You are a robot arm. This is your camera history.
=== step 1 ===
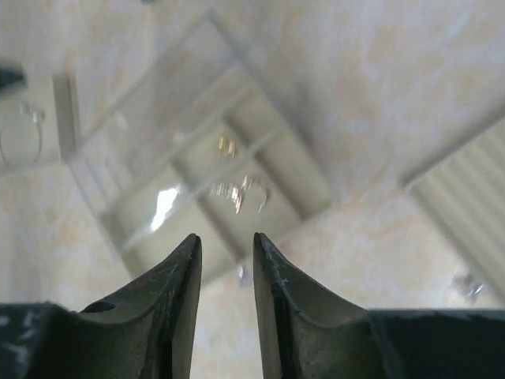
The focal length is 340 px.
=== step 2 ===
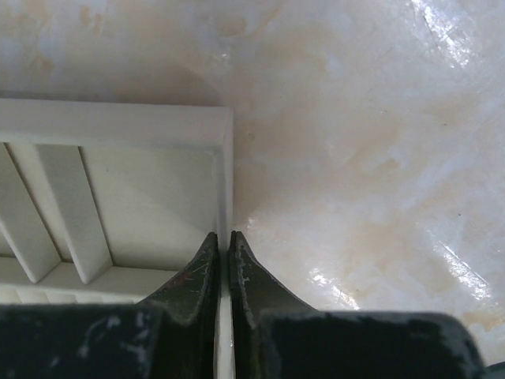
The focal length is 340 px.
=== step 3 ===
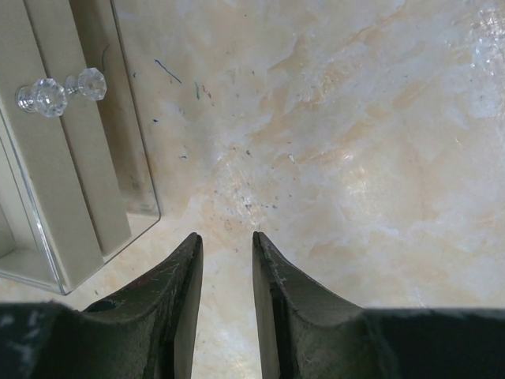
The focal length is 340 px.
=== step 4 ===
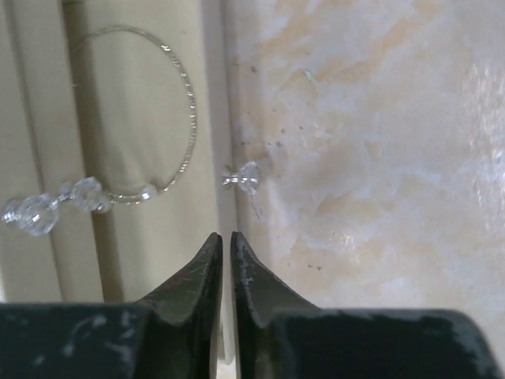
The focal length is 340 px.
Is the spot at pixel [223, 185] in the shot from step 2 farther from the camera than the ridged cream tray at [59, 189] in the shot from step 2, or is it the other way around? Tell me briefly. The ridged cream tray at [59, 189] in the shot from step 2 is further away.
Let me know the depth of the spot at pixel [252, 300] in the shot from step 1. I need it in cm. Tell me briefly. Close to 41.7 cm.
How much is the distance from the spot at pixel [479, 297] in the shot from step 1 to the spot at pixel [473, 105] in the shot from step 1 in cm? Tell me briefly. My estimate is 18.6 cm.
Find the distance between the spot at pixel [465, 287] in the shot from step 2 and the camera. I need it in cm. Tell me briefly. I'd say 16.7 cm.
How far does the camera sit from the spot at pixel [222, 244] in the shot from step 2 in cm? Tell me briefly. Estimated at 12.1 cm.
